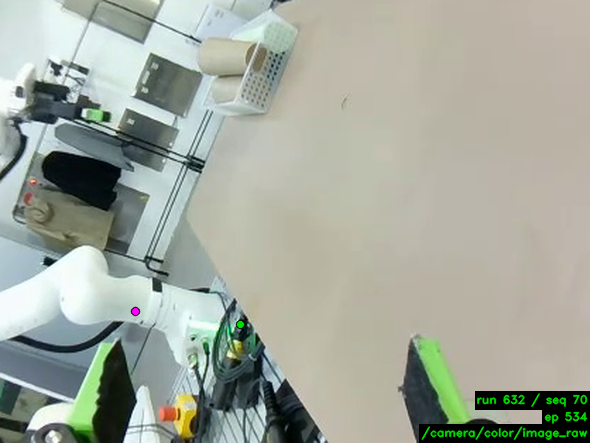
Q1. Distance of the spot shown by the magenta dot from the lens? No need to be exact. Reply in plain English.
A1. About 108 cm from the camera.

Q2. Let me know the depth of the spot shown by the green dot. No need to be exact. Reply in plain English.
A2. About 109 cm.

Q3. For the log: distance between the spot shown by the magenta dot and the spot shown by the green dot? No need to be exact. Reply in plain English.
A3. Approximately 23 cm.

